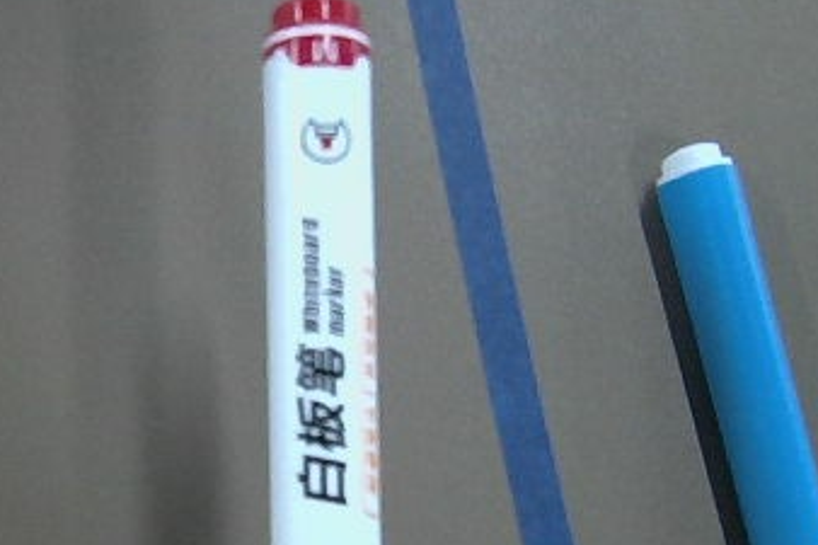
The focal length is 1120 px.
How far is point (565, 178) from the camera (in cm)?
23.4
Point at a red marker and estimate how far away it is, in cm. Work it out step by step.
Pixel: (320, 303)
Opposite edges: (272, 469), (378, 466)
Apparent span = √((378 − 272)² + (469 − 466)²) = 106 px
True span ≈ 1.4 cm
Distance = focal length × true span / apparent span = 1120 × 1.4 / 106 = 14.8 cm
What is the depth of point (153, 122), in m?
0.234
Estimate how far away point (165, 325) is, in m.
0.228
